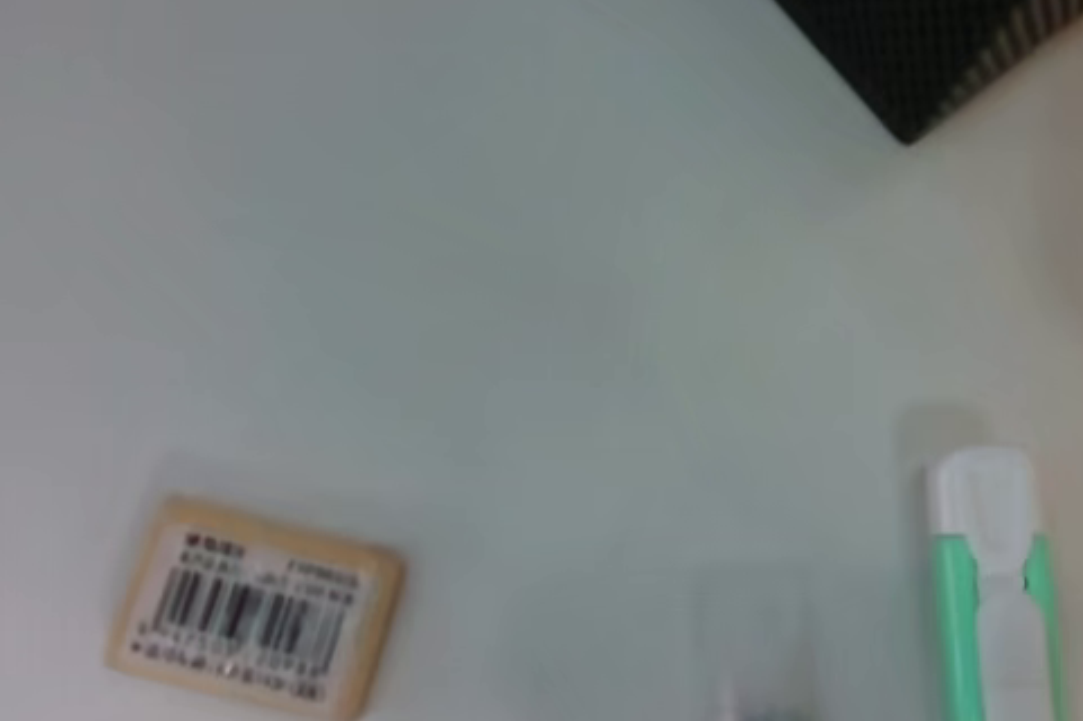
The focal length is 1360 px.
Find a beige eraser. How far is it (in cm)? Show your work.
Location: (248, 609)
Endpoints: (133, 578), (383, 644)
Size in the image = sqrt((383 - 133)**2 + (644 - 578)**2) = 259 px
True size ~ 3.3 cm
Depth = focal length * true size / size in the image = 1360 * 3.3 / 259 = 17.3 cm
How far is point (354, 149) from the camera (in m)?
0.201
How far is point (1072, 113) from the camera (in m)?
0.216
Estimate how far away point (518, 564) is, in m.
0.188
